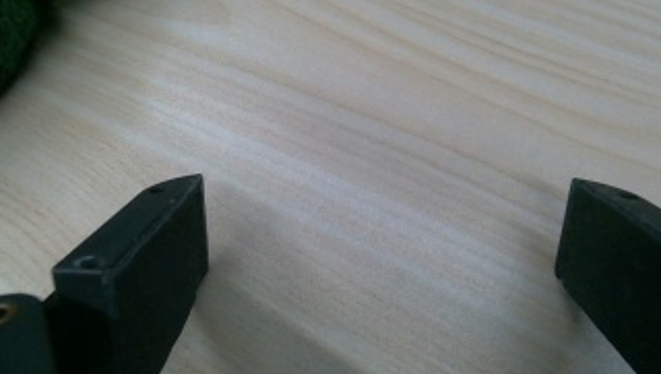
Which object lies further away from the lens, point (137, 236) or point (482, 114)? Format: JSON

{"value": "point (482, 114)"}

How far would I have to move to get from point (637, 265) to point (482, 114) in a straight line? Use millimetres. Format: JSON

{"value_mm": 62}

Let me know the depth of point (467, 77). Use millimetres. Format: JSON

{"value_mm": 127}

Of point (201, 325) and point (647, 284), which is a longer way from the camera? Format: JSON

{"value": "point (201, 325)"}

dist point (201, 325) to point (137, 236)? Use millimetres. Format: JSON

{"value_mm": 41}

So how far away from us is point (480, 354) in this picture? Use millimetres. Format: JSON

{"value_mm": 95}

